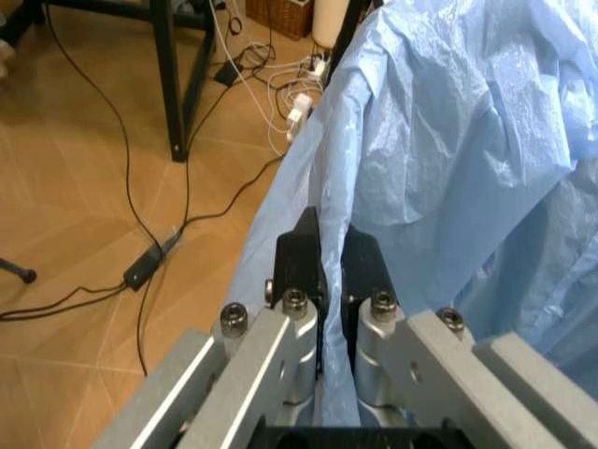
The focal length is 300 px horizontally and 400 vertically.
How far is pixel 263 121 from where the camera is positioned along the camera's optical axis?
1.46 m

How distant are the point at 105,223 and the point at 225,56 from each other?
988mm

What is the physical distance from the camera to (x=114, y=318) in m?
0.89

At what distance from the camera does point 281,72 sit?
1701 mm

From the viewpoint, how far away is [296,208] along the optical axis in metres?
0.14

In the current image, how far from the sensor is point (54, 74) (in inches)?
55.04

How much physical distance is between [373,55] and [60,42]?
1.99m

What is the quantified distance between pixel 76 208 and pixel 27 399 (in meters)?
0.49

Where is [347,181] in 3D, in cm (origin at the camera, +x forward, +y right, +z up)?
(10.6, 1.7, 1.2)

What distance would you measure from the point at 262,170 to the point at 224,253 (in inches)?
13.86

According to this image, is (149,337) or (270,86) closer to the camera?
(149,337)

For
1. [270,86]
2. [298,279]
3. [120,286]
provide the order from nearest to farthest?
[298,279] < [120,286] < [270,86]

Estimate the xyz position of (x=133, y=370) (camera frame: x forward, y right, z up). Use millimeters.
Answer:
(825, -454, -293)

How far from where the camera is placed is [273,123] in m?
1.46

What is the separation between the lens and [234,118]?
1435 mm

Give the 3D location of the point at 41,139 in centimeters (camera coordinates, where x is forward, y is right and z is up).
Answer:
(119.1, -102.3, 26.4)

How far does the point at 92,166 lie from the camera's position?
1158 millimetres

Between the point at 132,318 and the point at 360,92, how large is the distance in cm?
96.9

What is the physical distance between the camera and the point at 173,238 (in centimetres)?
103.4

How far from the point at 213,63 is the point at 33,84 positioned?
80.7 centimetres

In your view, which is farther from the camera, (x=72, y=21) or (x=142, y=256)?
(x=72, y=21)

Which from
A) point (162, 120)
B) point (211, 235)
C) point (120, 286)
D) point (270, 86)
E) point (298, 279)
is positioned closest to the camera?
point (298, 279)

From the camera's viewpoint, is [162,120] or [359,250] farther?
[162,120]
